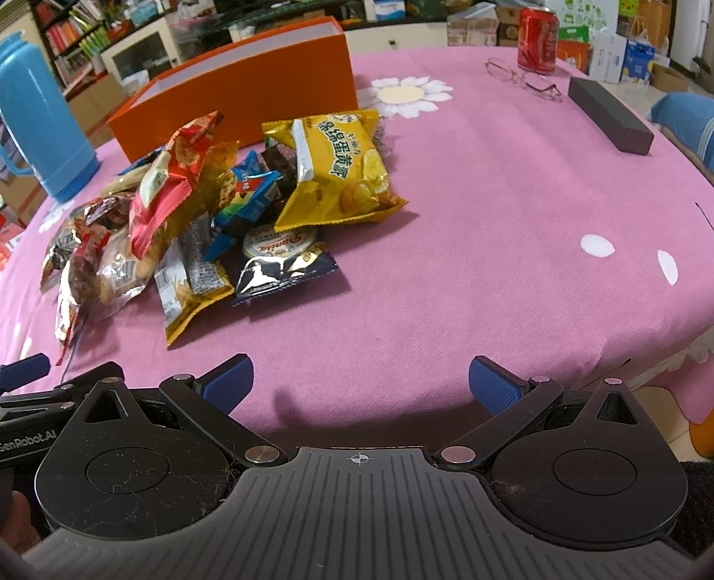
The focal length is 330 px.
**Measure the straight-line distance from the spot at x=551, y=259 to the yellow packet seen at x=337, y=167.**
~16.1 cm

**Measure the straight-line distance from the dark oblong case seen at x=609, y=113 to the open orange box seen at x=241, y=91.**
~39.7 cm

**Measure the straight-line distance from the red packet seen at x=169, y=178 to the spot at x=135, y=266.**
~8.5 cm

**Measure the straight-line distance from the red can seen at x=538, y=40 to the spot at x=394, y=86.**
~25.1 cm

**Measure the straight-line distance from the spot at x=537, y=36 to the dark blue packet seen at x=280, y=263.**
~50.2 cm

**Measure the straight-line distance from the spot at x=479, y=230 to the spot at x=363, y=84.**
~31.5 cm

